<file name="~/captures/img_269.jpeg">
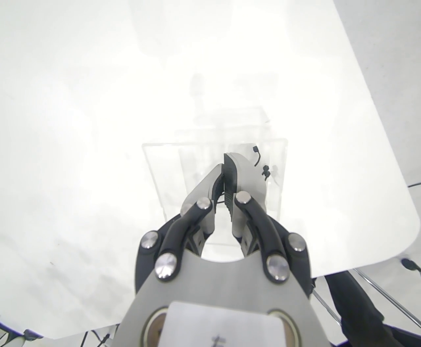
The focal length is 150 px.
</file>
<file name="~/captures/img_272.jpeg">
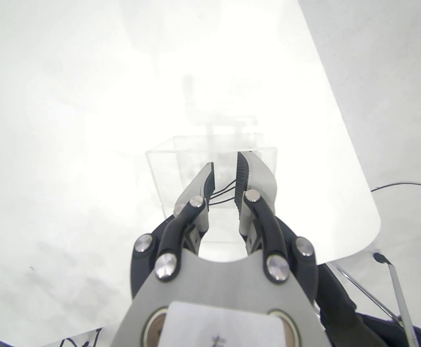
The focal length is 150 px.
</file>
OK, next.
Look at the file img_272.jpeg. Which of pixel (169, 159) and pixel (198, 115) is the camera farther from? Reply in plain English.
Looking at pixel (169, 159) and pixel (198, 115), the one further back is pixel (169, 159).
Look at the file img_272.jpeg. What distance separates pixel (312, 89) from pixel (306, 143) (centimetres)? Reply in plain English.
The actual distance between pixel (312, 89) and pixel (306, 143) is close to 4.4 centimeters.
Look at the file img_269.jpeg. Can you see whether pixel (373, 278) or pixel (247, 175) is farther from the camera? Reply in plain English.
Between pixel (373, 278) and pixel (247, 175), the object deeper in the scene is pixel (373, 278).
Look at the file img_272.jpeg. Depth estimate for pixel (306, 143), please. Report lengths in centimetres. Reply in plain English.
The distance between the lens and pixel (306, 143) is 13.2 centimeters.
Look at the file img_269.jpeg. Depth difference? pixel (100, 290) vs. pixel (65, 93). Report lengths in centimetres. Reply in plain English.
Taking pixel (65, 93) as the reference, pixel (100, 290) is farther away by 15.3 centimeters.
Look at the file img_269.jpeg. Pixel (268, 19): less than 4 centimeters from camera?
No.
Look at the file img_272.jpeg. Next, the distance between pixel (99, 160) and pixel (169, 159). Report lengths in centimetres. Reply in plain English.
Going straight from pixel (99, 160) to pixel (169, 159) covers 8.1 centimeters.
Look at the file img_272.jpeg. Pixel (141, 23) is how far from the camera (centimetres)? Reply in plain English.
Looking through the camera, pixel (141, 23) is about 10.8 centimeters away.
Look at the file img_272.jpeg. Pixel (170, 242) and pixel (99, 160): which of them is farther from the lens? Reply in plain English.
Of pixel (170, 242) and pixel (99, 160), the one farther from the camera is pixel (99, 160).
